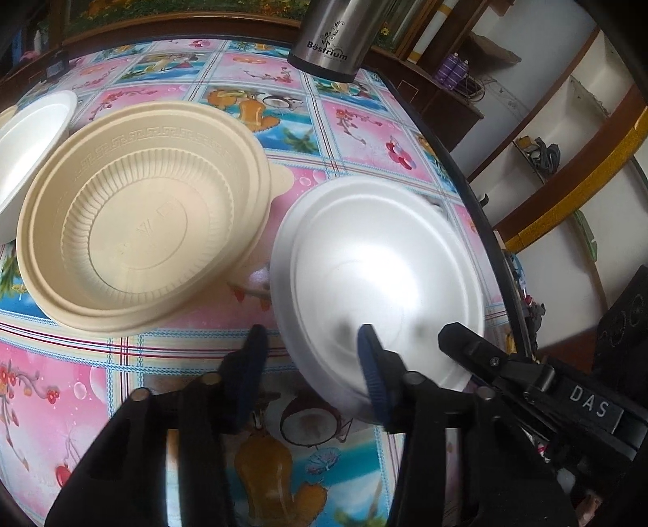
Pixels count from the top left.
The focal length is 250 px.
Query: Which is the more distant of pixel <401, 417> and the white foam plate at <380, 276>?
Result: The white foam plate at <380, 276>.
Query: How far is the white foam plate at <380, 276> from the beige ribbed bowl at <137, 226> (centimeters)? Roughly is fine.
Result: 16 cm.
Query: Is the beige ribbed bowl at <137, 226> further away from the camera than pixel <256, 105>? (yes/no)
Result: No.
Query: Estimate the distance between the camera and pixel <205, 356>. (in centimeters) Roughly is fine.
Result: 11 cm.
Query: What's the camera's distance to pixel <477, 83> (centimeters)? Roughly is fine.
Result: 87 cm.
Query: Checking: how far is pixel <419, 128> from pixel <205, 356> (centimeters)? Roughly is fine.
Result: 42 cm.
Query: Depth to pixel <419, 128>, please. (in centimeters) Roughly is fine.
Result: 34 cm.
Query: Could you estimate how far pixel <342, 202> is from the camera (centimeters)? Roughly is fine.
Result: 13 cm.
